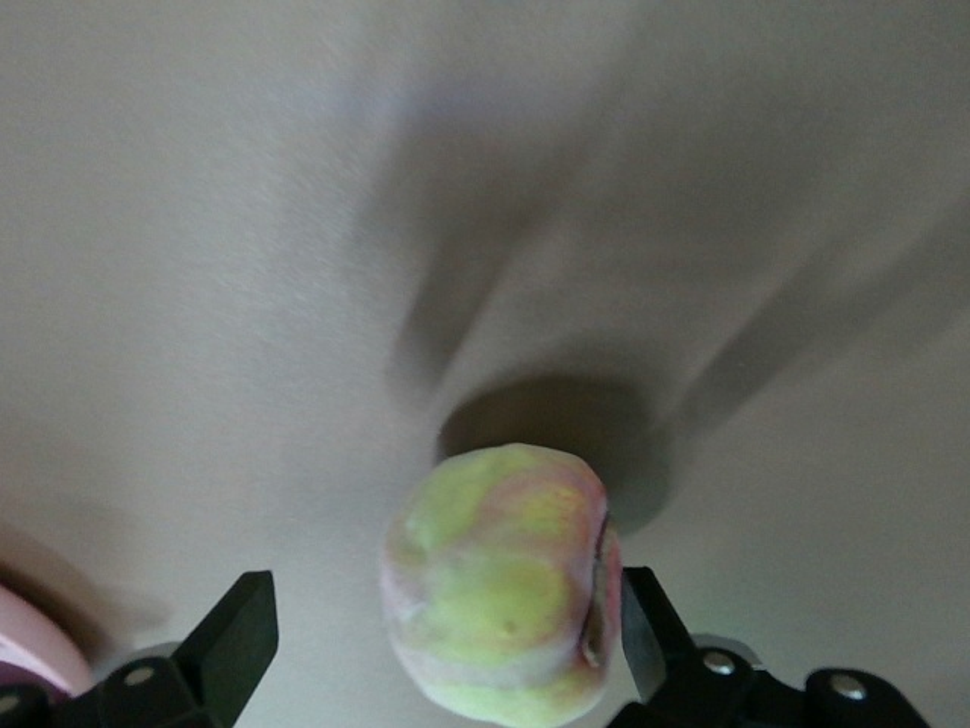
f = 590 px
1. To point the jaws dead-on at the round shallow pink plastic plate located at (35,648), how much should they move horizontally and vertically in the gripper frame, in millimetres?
left 184 mm, down 72 mm
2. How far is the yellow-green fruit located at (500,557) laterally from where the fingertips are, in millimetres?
right 13 mm
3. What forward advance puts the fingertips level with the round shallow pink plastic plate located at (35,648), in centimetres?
about 8.1 cm
